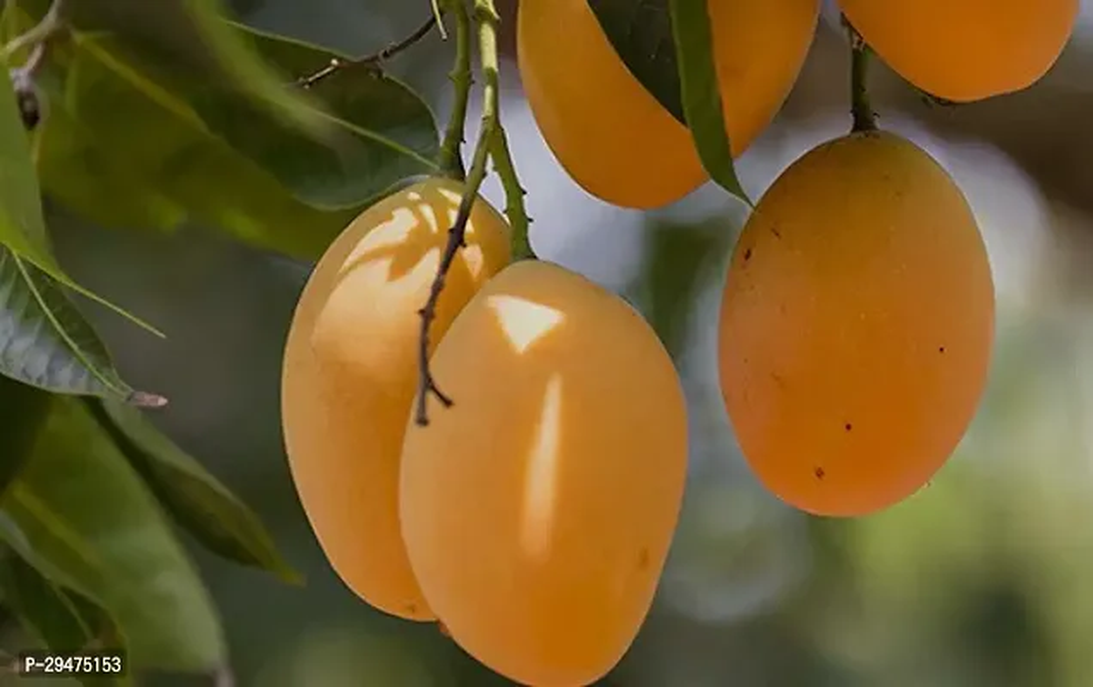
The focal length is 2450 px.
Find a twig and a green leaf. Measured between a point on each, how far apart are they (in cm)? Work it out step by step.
Twig: at (370, 59), depth ≈ 41.6 cm
Green leaf: at (158, 158), depth ≈ 49.0 cm
Gap across the image ≈ 4.9 cm
Depth gap = 49.0 - 41.6 = 7.4 cm
Straight-line distance = √(gap across the image² + depth gap²) = √(4.9² + 7.4²) = 8.9 cm
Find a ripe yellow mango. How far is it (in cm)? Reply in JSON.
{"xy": [372, 375], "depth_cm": 34.3}
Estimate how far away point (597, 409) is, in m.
0.330
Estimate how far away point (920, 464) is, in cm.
36.0
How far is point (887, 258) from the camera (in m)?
0.355
